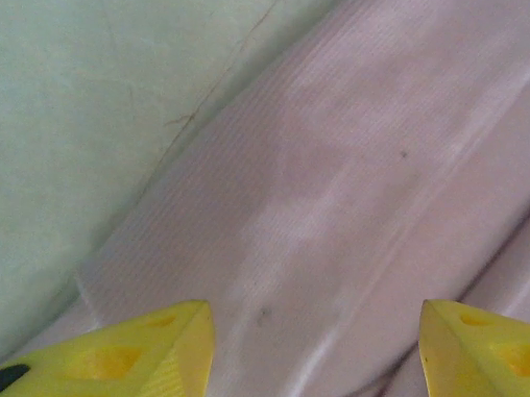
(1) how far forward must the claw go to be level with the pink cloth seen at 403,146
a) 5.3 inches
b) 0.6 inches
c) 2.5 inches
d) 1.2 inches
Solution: c) 2.5 inches
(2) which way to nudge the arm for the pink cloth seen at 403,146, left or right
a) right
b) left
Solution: a) right
